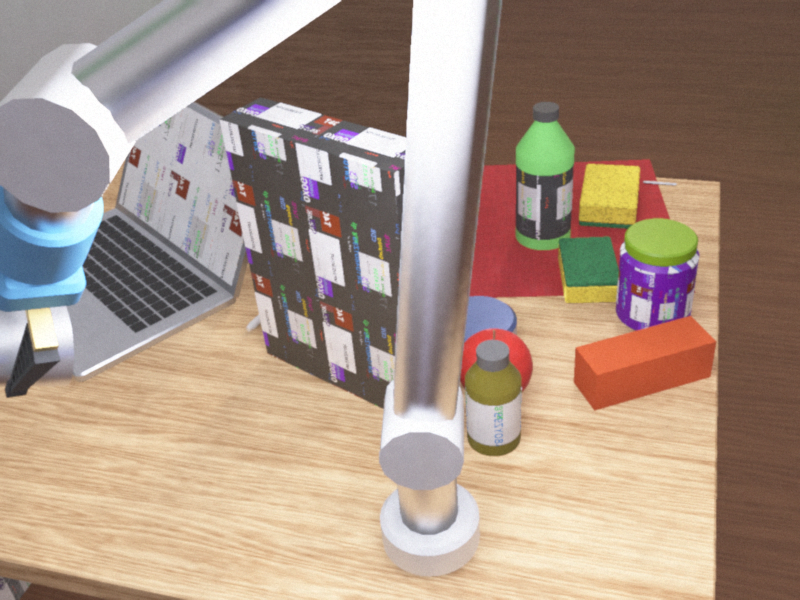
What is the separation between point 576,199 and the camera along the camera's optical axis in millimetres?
1249

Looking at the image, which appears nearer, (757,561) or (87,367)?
(87,367)

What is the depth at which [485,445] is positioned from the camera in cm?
87.4

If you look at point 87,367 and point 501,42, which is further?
point 501,42

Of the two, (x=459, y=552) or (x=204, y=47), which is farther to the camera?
(x=459, y=552)

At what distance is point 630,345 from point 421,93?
0.471 metres

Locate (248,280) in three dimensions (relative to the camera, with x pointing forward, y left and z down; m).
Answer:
(1.149, 0.189, -0.024)

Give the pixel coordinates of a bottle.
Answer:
[493, 401]

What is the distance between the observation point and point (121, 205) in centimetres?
128.6

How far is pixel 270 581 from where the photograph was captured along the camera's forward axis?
0.783 m

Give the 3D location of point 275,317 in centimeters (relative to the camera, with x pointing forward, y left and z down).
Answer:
(97.9, 13.2, 1.9)

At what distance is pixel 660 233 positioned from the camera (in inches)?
38.48

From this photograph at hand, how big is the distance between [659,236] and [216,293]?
51.7 centimetres

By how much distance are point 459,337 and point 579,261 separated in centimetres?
46.3

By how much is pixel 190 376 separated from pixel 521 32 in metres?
3.255

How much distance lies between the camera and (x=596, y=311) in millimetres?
1049

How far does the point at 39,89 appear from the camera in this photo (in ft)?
1.474

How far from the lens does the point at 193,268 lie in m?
1.158
